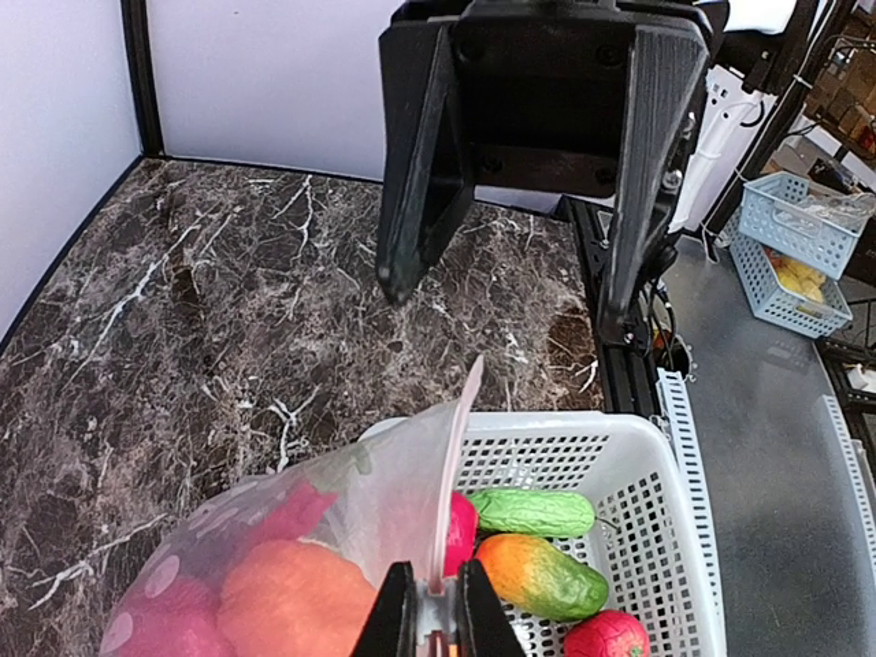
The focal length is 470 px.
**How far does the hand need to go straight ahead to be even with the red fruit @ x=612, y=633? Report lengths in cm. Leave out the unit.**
10.5

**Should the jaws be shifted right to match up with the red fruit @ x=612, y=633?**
Yes.

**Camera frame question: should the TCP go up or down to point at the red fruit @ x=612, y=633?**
down

